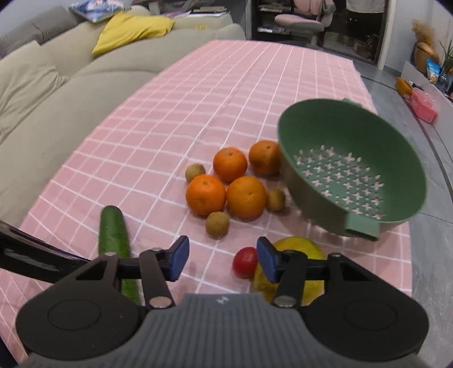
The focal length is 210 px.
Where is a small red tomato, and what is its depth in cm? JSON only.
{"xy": [245, 262], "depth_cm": 18.9}
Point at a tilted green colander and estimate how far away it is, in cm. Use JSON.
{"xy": [351, 158], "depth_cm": 28.3}
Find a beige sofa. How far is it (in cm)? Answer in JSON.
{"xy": [57, 113], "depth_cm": 45.8}
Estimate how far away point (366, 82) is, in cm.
142.9
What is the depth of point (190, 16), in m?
1.06
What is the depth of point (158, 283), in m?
0.07
